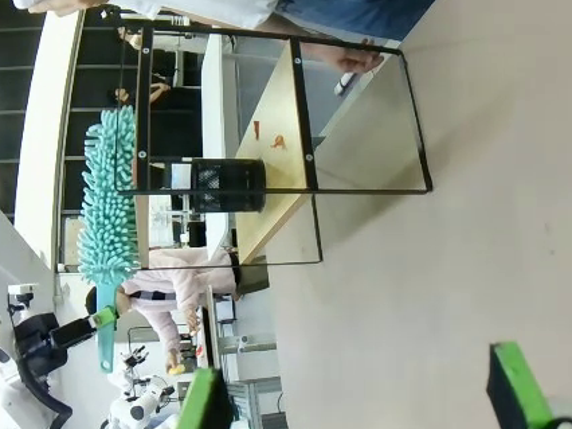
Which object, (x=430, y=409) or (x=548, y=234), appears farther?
(x=430, y=409)

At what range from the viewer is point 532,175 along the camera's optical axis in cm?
40.1

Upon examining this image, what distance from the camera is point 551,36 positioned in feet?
1.202

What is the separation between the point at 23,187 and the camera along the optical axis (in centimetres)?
549.9

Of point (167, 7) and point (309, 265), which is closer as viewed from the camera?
point (167, 7)

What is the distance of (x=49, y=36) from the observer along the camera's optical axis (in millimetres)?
6044

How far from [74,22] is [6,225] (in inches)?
143.46

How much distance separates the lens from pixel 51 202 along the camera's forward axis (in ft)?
18.449

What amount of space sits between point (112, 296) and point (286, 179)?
1.115 feet

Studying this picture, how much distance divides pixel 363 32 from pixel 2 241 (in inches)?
165.59

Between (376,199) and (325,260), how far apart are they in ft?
0.780

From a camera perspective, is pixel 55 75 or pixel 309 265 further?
pixel 55 75

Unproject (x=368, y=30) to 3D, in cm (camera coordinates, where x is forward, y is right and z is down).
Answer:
(82.8, 14.5, -33.7)

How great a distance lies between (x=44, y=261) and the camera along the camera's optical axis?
17.792 feet

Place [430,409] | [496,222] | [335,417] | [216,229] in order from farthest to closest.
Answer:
[216,229]
[335,417]
[430,409]
[496,222]

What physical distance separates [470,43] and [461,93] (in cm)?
5.8

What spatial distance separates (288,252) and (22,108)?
5.959 meters

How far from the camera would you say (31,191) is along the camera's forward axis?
554.0 cm

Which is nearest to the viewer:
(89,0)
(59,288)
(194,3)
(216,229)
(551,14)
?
(551,14)

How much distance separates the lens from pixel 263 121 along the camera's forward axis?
0.669 m

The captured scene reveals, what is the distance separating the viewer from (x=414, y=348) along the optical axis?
60.7cm

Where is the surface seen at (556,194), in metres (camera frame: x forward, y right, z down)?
(0.372, 0.234, -0.018)

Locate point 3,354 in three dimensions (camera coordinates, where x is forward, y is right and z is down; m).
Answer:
(0.652, -0.453, 0.216)
